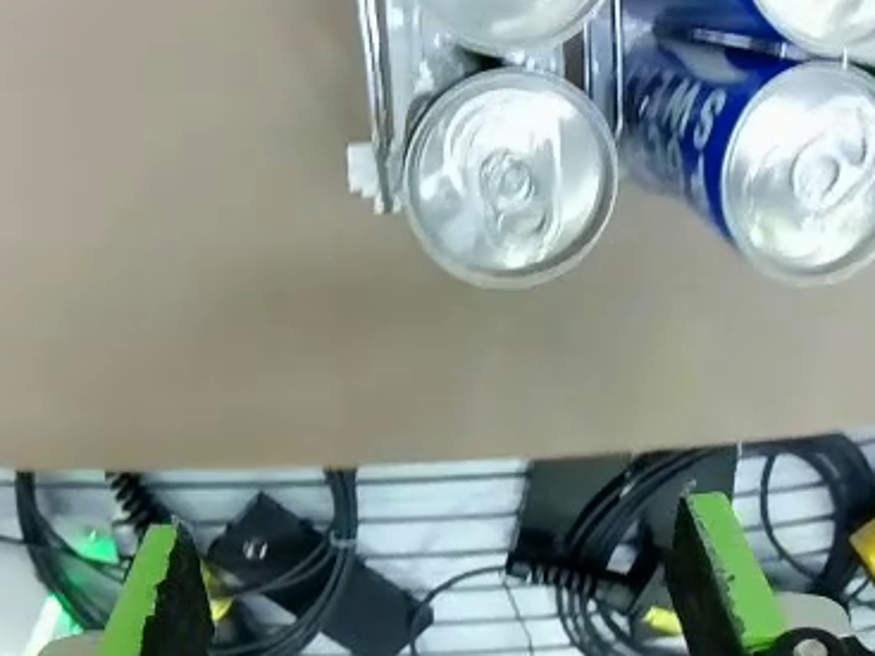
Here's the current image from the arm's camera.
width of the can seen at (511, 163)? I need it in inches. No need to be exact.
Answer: 2
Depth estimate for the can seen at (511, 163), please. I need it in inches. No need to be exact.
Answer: 8
